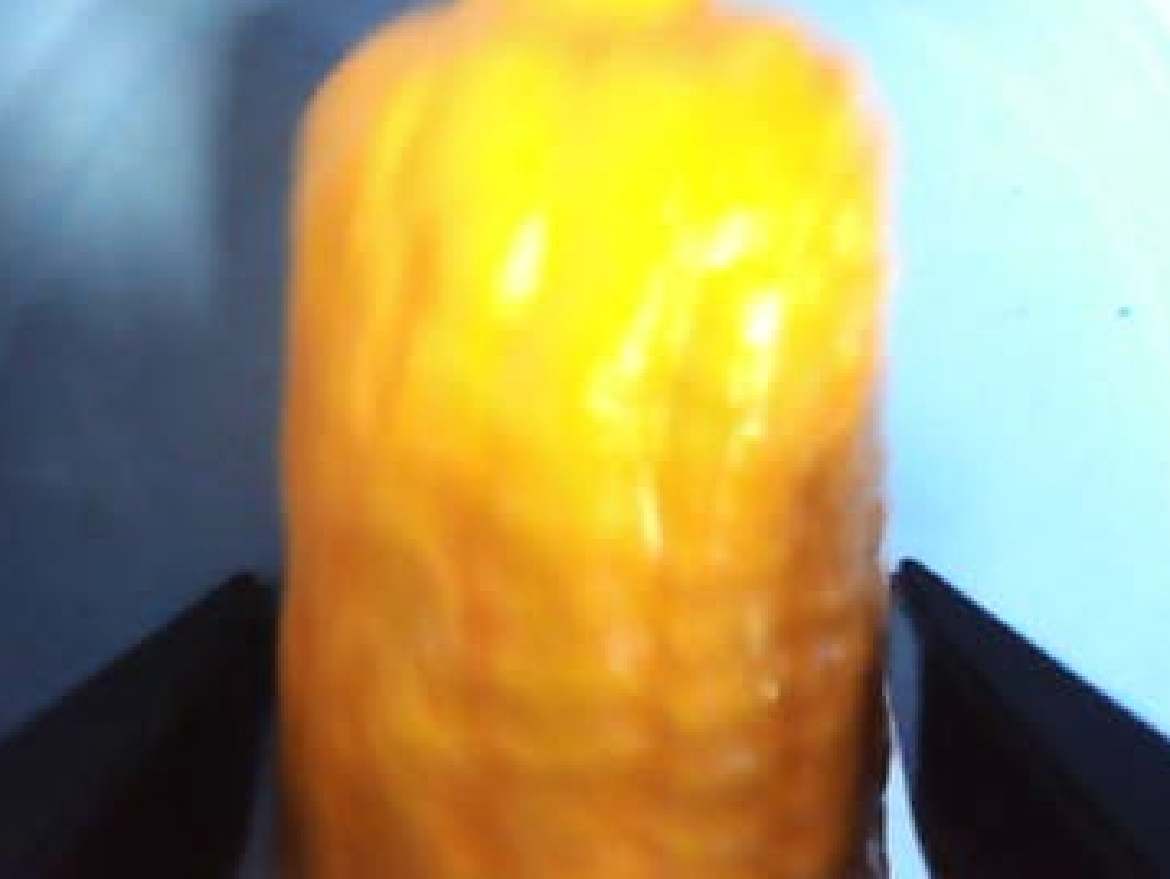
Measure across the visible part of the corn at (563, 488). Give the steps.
Real size ≈ 4.6 cm
Edge pixels: (285, 488), (880, 488)
Apparent size = 880 − 285 = 595 px
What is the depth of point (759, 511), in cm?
10.5
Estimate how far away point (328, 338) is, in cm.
11.0
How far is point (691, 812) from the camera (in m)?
0.105
